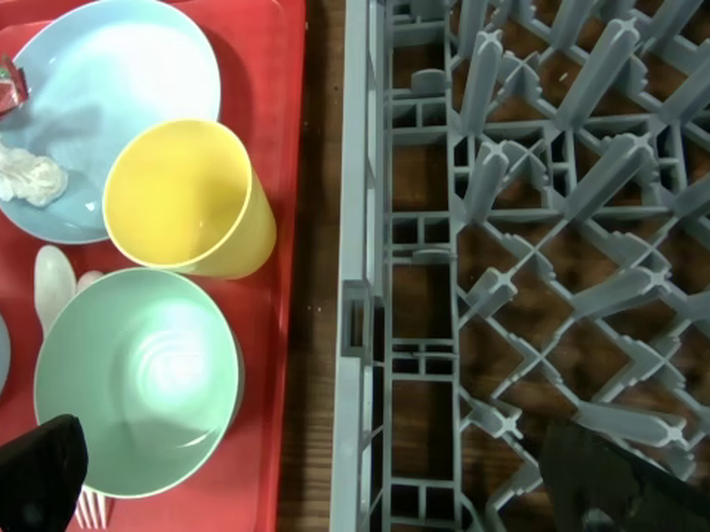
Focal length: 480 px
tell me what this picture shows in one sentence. a red tray holding a blue plate, a yellow cup, a green bowl and some utensils sits next to a grey plastic dish rack on a dark wooden surface, with black gripper tips at the bottom edges.
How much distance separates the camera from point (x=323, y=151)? Roughly 31.1 centimetres.
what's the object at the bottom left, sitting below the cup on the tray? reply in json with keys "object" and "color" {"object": "bowl", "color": "light green"}
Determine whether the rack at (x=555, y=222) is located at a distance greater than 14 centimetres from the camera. Yes.
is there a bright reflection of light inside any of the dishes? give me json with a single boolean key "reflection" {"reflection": true}
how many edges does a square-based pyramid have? eight edges
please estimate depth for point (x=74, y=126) I'd estimate 33.7 centimetres.
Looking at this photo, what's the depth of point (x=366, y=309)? It's roughly 19.5 centimetres from the lens.
